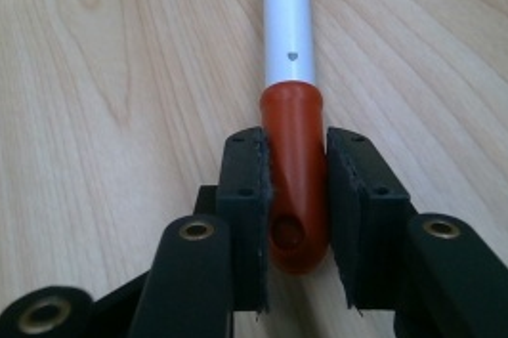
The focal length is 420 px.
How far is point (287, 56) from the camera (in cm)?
10.4
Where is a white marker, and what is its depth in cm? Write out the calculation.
Location: (291, 102)
Opposite edges: (267, 89), (314, 87)
Apparent size = sqrt((314 - 267)^2 + (89 - 87)^2) = 47 px
Physical size: about 1.1 cm
Depth = focal length * physical size / apparent size = 420 * 1.1 / 47 = 9.8 cm
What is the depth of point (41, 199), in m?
0.111
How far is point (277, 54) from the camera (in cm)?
10.6
